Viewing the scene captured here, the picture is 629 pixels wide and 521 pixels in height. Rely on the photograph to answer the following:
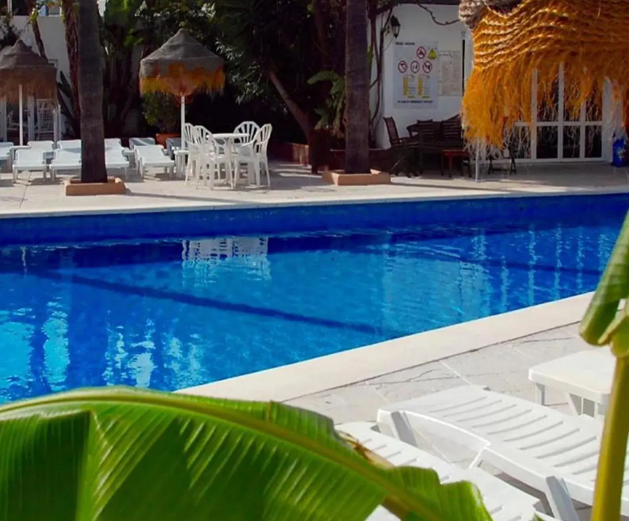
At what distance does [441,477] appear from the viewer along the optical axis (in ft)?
11.3

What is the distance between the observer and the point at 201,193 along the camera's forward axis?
15174 mm

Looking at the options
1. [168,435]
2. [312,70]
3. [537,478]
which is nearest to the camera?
[168,435]

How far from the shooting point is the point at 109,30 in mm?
23687

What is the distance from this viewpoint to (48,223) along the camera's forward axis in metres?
12.8

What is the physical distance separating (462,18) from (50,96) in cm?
1536

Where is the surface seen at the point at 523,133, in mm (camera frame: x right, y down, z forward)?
(4030, -2471, 19513)

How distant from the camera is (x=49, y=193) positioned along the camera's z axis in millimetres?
15093

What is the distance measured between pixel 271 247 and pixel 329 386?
7043 millimetres

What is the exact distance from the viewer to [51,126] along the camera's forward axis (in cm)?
2552

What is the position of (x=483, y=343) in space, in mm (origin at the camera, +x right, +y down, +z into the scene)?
(1109, 540, 6759)

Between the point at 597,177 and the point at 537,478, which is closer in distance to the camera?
the point at 537,478

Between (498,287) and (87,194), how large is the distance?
6.83m

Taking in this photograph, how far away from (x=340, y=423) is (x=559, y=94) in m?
15.2

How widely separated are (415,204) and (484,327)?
24.3 ft

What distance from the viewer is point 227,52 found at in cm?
2056

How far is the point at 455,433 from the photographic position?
4.02 meters

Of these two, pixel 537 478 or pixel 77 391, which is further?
pixel 537 478

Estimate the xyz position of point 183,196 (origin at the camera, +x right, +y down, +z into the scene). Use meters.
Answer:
(-1.94, -0.95, 14.75)

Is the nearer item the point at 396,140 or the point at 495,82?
the point at 495,82

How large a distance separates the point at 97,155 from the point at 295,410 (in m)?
14.0

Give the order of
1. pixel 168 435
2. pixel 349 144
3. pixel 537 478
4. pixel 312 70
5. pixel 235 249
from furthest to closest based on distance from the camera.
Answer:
pixel 312 70 > pixel 349 144 > pixel 235 249 > pixel 537 478 > pixel 168 435

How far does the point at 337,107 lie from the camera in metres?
18.4
